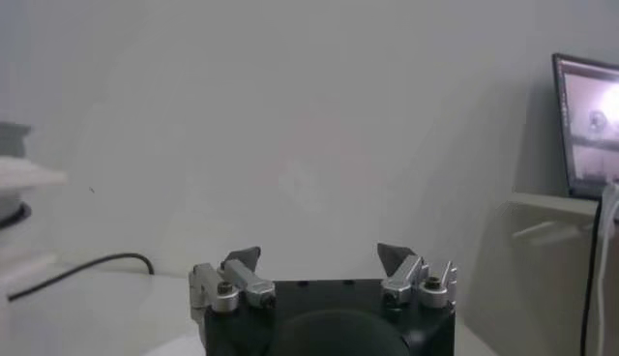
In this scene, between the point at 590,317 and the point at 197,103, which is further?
the point at 197,103

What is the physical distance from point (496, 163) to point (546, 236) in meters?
0.16

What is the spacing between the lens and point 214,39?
523mm

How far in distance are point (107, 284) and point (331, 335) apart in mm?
492

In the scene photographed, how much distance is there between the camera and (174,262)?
545mm

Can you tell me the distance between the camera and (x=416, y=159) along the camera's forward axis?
1.974 ft

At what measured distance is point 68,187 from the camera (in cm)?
51.3

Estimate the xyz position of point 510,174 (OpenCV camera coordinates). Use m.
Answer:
(0.391, -0.014, 0.632)

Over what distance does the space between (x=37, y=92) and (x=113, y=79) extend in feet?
0.36

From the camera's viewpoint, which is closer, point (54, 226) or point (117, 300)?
point (117, 300)

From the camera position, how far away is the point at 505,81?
619 millimetres

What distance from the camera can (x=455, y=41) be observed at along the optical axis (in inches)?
23.42

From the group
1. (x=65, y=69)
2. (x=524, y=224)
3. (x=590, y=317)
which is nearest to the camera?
(x=590, y=317)

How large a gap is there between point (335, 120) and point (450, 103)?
0.23m

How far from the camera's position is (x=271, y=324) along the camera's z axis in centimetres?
12.9

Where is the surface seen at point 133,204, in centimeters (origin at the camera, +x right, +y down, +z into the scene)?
(-29.8, 3.8, 53.0)

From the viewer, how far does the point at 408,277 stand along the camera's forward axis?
0.16 m

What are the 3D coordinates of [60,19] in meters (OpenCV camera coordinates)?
(-0.382, -0.244, 0.481)

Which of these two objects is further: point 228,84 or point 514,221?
point 514,221

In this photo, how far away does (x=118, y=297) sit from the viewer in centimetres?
44.7

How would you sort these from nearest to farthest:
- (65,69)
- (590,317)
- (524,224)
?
1. (590,317)
2. (65,69)
3. (524,224)

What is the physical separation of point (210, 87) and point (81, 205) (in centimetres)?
28.4

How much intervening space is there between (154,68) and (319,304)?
0.51 m
